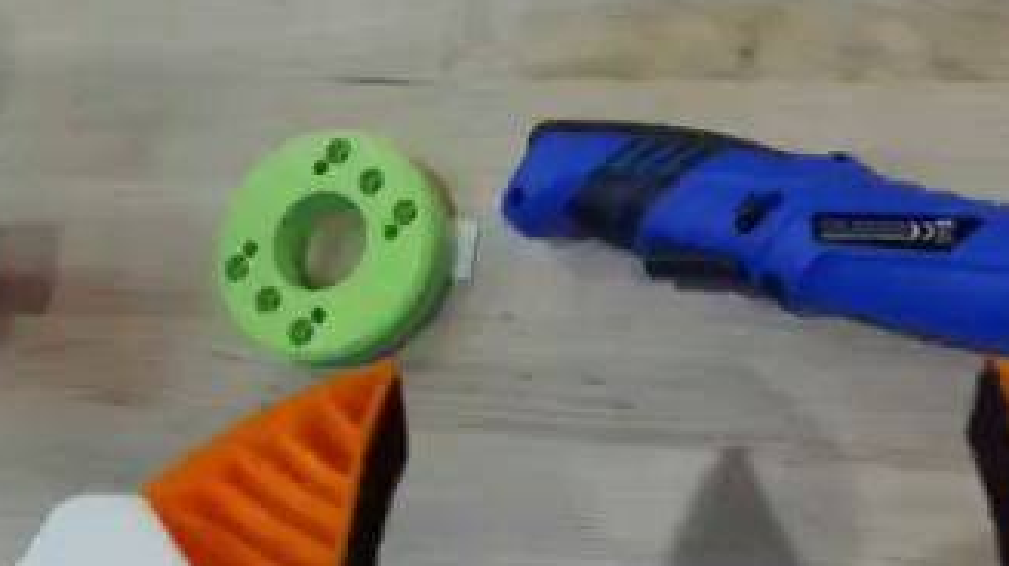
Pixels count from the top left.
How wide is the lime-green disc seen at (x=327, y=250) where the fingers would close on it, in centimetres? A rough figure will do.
~9 cm
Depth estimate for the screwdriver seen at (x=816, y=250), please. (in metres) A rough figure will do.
~0.33 m
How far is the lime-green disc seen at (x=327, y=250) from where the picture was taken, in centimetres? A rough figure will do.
~43 cm
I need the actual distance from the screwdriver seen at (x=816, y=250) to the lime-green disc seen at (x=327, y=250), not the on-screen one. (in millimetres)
~200 mm
